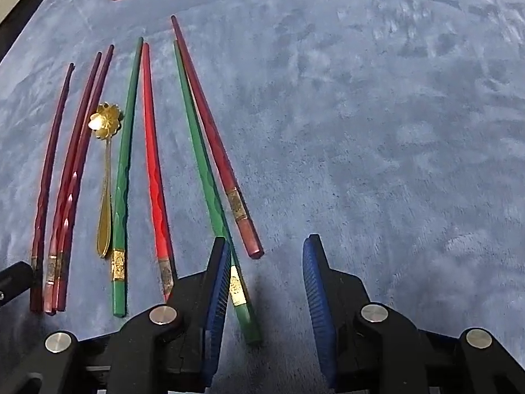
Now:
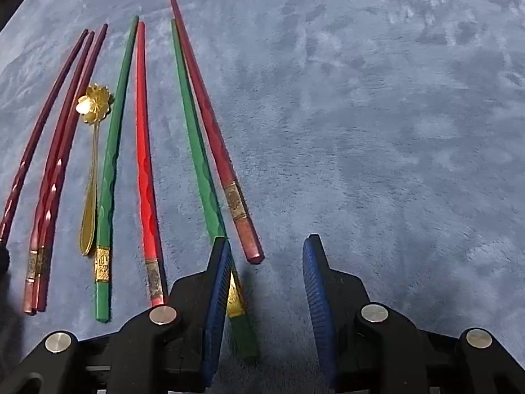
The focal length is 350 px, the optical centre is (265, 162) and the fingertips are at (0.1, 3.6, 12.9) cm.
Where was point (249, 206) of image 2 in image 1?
[250, 209]
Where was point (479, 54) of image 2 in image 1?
[458, 64]
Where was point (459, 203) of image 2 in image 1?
[437, 201]
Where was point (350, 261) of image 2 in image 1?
[340, 255]
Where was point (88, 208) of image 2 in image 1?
[103, 216]
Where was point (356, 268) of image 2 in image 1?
[347, 261]
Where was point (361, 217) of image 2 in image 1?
[349, 215]
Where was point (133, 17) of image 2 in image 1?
[138, 39]
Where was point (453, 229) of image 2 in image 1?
[432, 224]
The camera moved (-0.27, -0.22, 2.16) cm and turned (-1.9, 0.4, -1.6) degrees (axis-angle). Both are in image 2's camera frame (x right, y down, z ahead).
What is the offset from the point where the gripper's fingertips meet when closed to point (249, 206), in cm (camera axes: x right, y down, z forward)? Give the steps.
Match in image 1: (250, 209)
Lens distortion: small
Without the rotation = (250, 209) rotated by (1.9, -0.4, 1.6) degrees = (246, 197)
Parallax in y = 197 - 206 = -9 px, too small to triangulate
Estimated depth ~ 16.6 cm
Right of the camera = (x - centre x) * depth / focal length = (249 - 265) * 16.6 / 350 = -0.8 cm
Down from the camera = (y - centre y) * depth / focal length = (206 - 162) * 16.6 / 350 = 2.1 cm
Offset = (right, down, depth) - fingertips = (-0.8, 2.1, 16.6) - (0.1, 3.6, 12.9) = (-0.9, -1.5, 3.7) cm
Between the fingers? no
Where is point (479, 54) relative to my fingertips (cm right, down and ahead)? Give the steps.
Match in image 1: (458, 64)
Lens distortion: too large to triangulate
Estimated depth ~ 18.0 cm
Right of the camera ~ 13.3 cm
Down from the camera ~ -6.7 cm
Offset = (right, down, depth) - fingertips = (13.3, -6.7, 18.0) - (0.1, 3.6, 12.9) = (13.2, -10.3, 5.1) cm
Between the fingers? no
